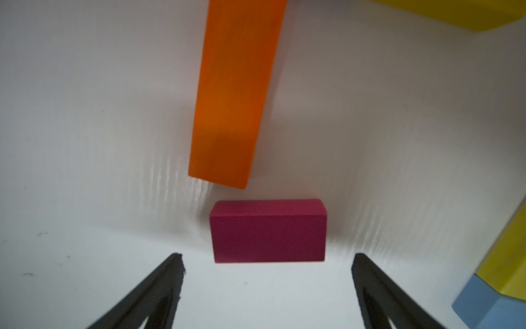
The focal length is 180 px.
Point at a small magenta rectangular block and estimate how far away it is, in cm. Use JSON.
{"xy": [267, 230], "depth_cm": 9.6}
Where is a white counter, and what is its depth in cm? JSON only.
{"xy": [86, 170], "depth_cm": 10.0}
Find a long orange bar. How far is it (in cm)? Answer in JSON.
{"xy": [233, 94], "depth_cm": 8.2}
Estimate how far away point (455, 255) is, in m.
0.118
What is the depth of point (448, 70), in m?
0.091
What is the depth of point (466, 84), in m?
0.093
